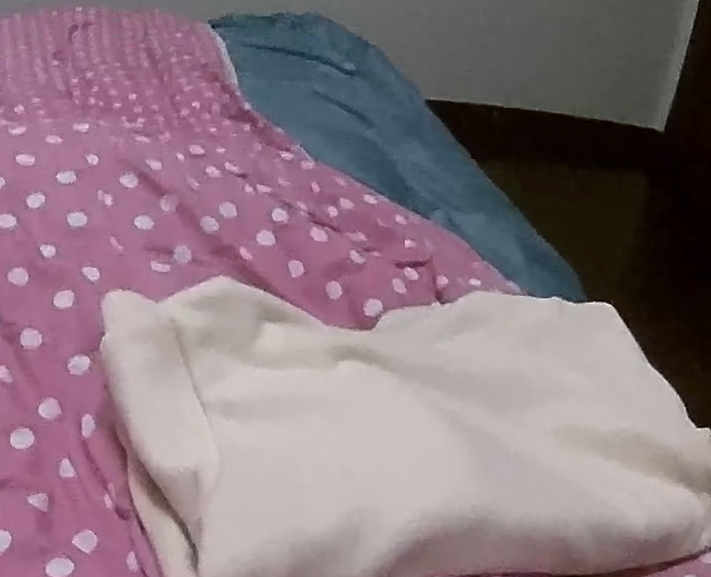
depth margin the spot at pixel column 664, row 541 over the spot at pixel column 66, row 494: 5 centimetres
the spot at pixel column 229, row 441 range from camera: 25 centimetres
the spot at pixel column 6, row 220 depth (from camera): 33 centimetres
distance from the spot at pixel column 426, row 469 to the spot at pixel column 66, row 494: 13 centimetres
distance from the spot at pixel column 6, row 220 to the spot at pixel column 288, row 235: 15 centimetres
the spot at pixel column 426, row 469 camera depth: 24 centimetres
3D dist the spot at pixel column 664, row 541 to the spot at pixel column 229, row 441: 20 centimetres
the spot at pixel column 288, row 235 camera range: 41 centimetres
